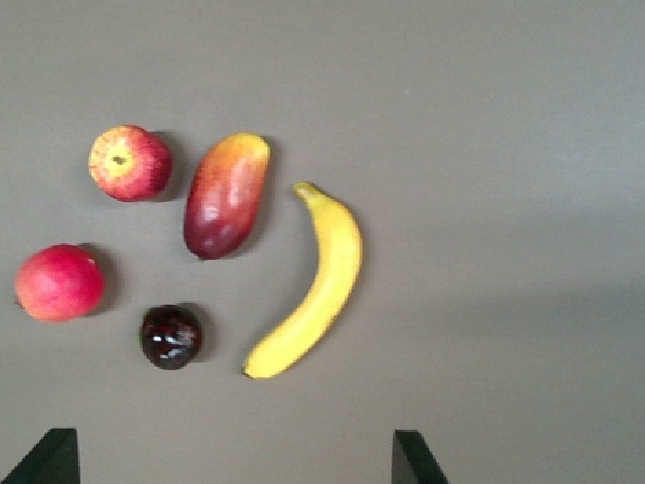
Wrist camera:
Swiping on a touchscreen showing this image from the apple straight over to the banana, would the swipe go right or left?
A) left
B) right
B
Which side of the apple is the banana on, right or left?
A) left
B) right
B
